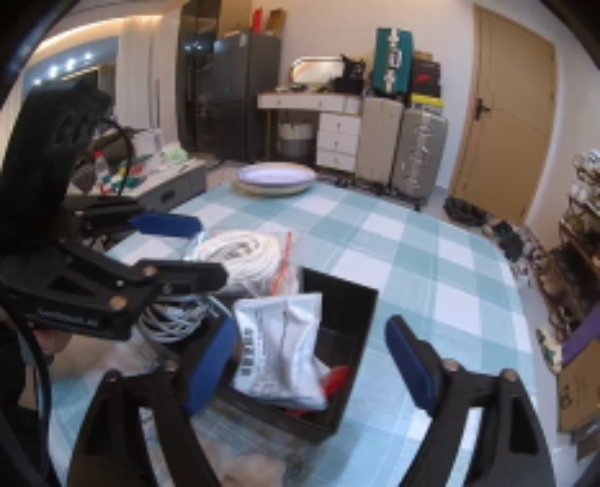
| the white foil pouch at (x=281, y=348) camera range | 0.4ft |
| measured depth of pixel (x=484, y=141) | 4.7ft |
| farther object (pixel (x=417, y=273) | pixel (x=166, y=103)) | pixel (x=166, y=103) |
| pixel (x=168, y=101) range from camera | 6.9ft |
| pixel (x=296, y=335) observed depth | 0.4ft |
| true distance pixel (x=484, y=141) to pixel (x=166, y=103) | 12.3ft |
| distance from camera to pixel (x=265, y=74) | 5.6ft |
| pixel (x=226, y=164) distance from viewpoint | 6.9ft |
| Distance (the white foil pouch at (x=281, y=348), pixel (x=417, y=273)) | 0.8ft |
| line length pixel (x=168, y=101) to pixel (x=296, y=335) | 11.5ft |
